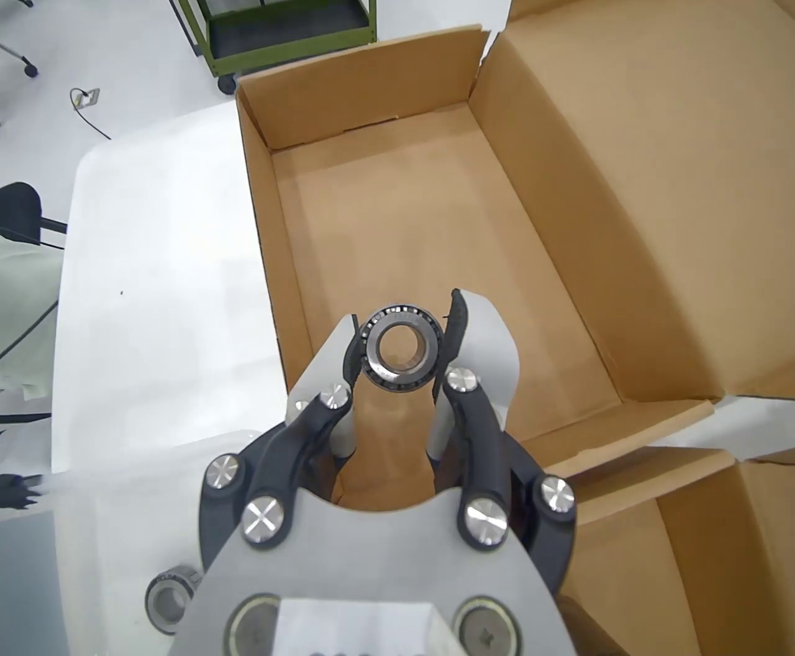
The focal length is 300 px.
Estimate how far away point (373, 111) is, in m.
0.264
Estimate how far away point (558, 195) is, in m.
0.206
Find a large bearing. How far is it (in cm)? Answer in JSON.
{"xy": [418, 372], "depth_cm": 12.6}
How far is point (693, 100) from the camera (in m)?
0.162
